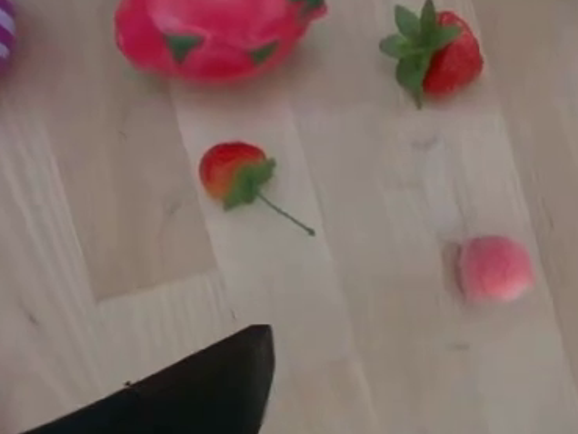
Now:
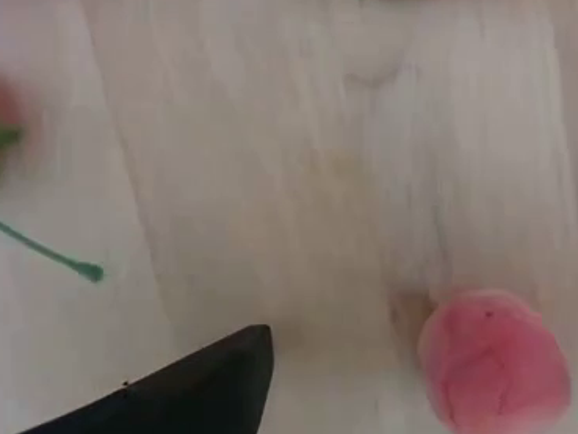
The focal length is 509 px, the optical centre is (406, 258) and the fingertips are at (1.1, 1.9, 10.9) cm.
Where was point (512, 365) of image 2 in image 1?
[506, 257]
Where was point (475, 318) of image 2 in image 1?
[486, 242]
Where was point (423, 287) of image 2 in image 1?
[455, 239]
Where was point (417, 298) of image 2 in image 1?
[453, 245]
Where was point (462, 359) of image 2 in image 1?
[483, 260]
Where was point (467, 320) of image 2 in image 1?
[482, 244]
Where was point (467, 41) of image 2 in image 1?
[466, 126]
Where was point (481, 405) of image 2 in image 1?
[495, 277]
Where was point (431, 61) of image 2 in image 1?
[450, 136]
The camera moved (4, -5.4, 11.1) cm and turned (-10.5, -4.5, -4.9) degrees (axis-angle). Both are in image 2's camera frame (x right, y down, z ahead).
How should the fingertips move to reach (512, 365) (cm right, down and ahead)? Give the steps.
In image 1: (506, 257)
Lens distortion: small
With the camera's turn undone = (506, 257) rotated by (10.5, 4.5, 4.9) degrees = (554, 172)
Parallax in y = 172 - 365 = -193 px
Pixels from centre = 172 - 258 = -86 px
Depth = (focal length * move down - pixels from centre * move ahead) / parallax = (509 * (-5.4) - (-86) * 11.1) / (-193) = (-2748.6 - (-954.6)) / (-193) = -1794 / (-193) = 9.3 cm
Right of the camera = (x - centre x) * depth / focal length = (512 - 406) * 9.3 / 509 = 1.9 cm
Down from the camera = (y - centre y) * depth / focal length = (365 - 258) * 9.3 / 509 = 2.0 cm
Offset = (right, down, depth) - fingertips = (1.9, 2.0, 9.3) - (1.1, 1.9, 10.9) = (0.8, 0.1, -1.6) cm
Is that point where the fingertips would close? yes
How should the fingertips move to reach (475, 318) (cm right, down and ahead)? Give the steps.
In image 1: (486, 242)
Lens distortion: small
With the camera's turn undone = (486, 242) rotated by (10.5, 4.5, 4.9) degrees = (535, 155)
Parallax in y = 155 - 318 = -163 px
Pixels from centre = 155 - 258 = -103 px
Depth = (focal length * move down - pixels from centre * move ahead) / parallax = (509 * (-5.4) - (-103) * 11.1) / (-163) = (-2748.6 - (-1143.3)) / (-163) = -1605.3 / (-163) = 9.8 cm
Right of the camera = (x - centre x) * depth / focal length = (475 - 406) * 9.8 / 509 = 1.3 cm
Down from the camera = (y - centre y) * depth / focal length = (318 - 258) * 9.8 / 509 = 1.2 cm
Offset = (right, down, depth) - fingertips = (1.3, 1.2, 9.8) - (1.1, 1.9, 10.9) = (0.2, -0.7, -1.1) cm
Is that point where the fingertips would close? maybe
